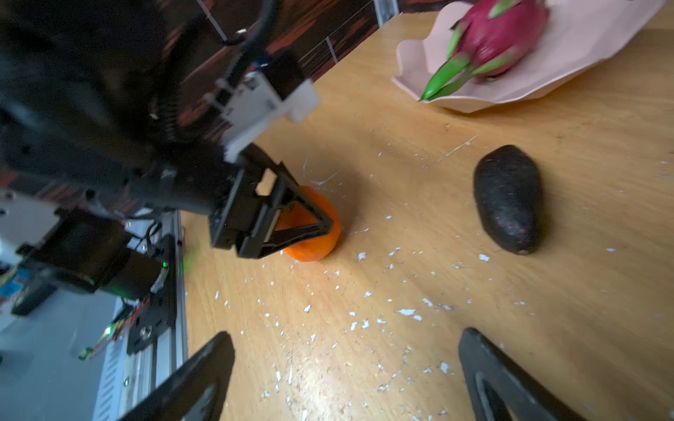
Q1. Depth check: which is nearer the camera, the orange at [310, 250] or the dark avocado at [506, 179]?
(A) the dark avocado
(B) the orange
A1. (A) the dark avocado

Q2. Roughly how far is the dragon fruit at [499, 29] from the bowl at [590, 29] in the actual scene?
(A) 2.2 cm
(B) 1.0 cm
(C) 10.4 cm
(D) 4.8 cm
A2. (C) 10.4 cm

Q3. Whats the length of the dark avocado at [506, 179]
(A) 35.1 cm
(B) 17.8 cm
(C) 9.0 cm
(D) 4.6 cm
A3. (C) 9.0 cm

